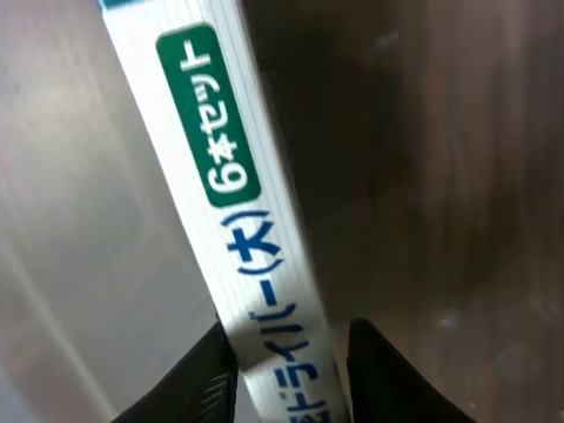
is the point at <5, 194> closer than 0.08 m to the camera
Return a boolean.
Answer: false
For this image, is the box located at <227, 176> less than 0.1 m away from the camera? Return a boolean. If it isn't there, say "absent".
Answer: true
